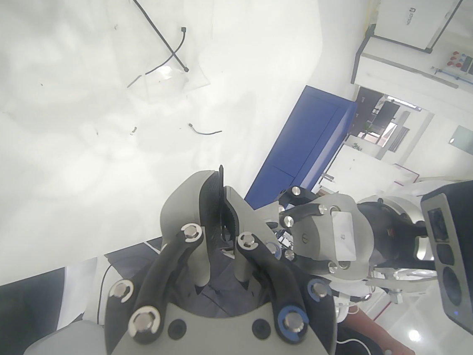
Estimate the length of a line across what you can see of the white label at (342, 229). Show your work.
Real span ≈ 3.9 cm
Edge pixels: (341, 212), (346, 260)
Span in pixels = sqrt((346 - 341)^2 + (260 - 212)^2) = 48 px
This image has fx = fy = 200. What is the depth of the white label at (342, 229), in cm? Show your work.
Depth = focal length * real span / span in pixels = 200 * 3.9 / 48 = 16.2 cm
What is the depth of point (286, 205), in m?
0.174
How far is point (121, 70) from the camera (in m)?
0.198
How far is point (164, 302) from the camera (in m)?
0.066
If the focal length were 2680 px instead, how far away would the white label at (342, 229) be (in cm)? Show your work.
Depth = focal length * real span / span in pixels = 2680 * 3.9 / 48 = 217.8 cm
